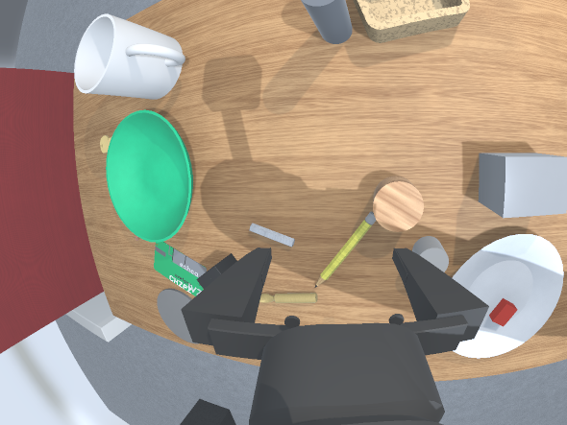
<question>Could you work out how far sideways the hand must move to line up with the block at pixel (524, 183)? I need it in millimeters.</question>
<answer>143 mm right.</answer>
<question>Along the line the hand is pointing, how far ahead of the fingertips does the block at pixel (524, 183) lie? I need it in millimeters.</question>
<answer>20 mm.</answer>
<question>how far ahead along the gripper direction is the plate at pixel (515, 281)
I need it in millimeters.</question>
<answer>48 mm.</answer>
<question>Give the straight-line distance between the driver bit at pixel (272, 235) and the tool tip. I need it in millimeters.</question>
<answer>121 mm.</answer>
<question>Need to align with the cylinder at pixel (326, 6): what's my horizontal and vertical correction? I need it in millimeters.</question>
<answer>4 mm left; 149 mm up.</answer>
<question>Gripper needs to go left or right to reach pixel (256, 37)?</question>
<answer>Left.</answer>
